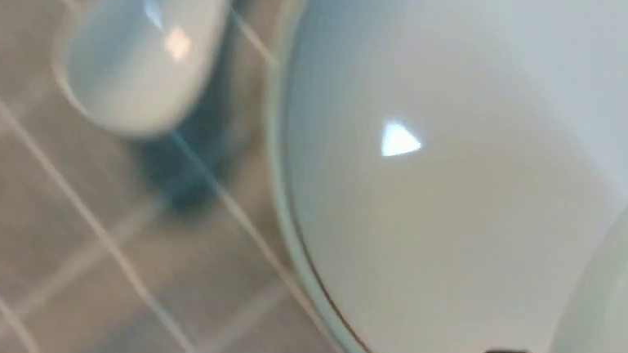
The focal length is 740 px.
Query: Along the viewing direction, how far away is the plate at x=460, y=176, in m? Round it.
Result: 0.24 m
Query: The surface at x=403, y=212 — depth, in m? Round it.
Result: 0.23 m
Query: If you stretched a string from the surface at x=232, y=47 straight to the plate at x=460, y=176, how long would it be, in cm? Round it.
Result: 8 cm
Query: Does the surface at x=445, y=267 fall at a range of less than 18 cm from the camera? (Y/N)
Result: N
